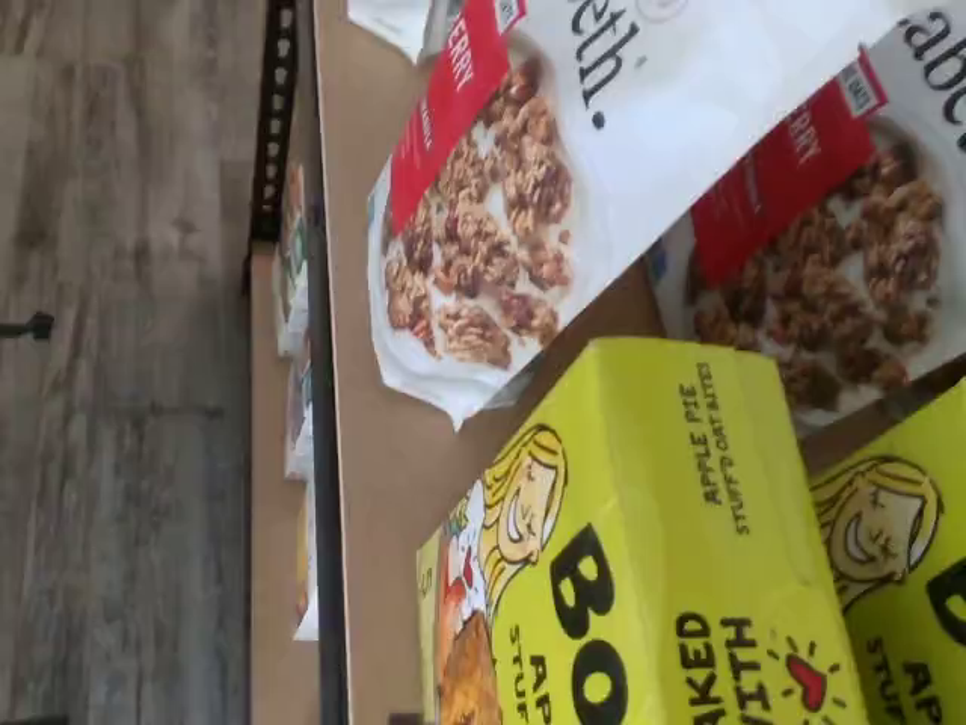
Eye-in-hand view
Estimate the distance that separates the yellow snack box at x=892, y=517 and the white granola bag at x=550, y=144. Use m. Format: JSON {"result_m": 0.140}
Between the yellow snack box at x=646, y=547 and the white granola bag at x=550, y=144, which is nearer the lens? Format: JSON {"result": "yellow snack box"}
